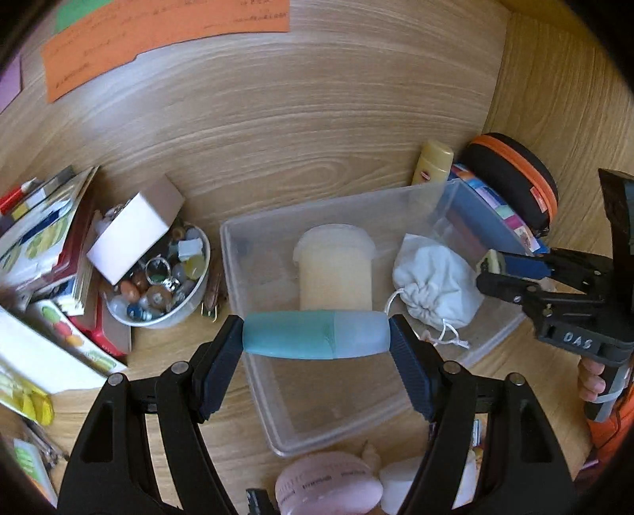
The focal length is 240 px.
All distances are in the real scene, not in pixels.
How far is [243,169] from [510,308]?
0.323 metres

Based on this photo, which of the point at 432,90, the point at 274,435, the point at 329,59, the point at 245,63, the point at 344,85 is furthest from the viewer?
the point at 432,90

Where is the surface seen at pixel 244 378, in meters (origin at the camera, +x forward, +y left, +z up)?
(0.171, 0.057, -0.096)

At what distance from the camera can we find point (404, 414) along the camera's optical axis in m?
0.153

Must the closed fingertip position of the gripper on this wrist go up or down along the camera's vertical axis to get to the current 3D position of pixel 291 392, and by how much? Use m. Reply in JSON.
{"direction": "down", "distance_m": 0.068}

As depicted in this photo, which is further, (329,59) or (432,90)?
(432,90)

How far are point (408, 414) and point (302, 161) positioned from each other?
0.247m

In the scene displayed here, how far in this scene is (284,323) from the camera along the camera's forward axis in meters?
0.107

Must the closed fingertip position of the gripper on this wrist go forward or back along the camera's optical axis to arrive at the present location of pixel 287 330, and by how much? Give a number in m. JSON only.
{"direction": "back", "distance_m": 0.026}

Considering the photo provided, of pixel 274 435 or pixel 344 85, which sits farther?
pixel 344 85

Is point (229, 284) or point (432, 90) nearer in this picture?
point (229, 284)

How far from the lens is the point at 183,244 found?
0.174 meters

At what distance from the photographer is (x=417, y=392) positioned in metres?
0.070

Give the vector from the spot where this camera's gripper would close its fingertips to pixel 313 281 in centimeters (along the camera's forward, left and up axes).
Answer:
(3.8, 0.2, 1.8)

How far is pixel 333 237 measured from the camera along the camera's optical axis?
0.178m

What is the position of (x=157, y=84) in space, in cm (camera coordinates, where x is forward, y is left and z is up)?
(11.8, 12.0, 12.9)

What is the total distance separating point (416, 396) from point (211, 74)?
0.229m

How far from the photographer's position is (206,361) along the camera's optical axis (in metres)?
0.074

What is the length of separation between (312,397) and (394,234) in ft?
0.611

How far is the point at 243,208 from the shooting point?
23.7 centimetres

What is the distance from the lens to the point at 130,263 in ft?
0.444

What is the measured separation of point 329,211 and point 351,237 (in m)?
0.033

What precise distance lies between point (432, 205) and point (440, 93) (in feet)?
0.474

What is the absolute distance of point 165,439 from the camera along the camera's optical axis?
4.0cm

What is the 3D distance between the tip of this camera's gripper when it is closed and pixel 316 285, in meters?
0.039

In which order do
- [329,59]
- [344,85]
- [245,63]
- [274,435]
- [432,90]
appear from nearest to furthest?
[274,435]
[245,63]
[329,59]
[344,85]
[432,90]

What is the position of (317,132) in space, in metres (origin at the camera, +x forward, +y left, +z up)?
(0.211, 0.000, 0.119)
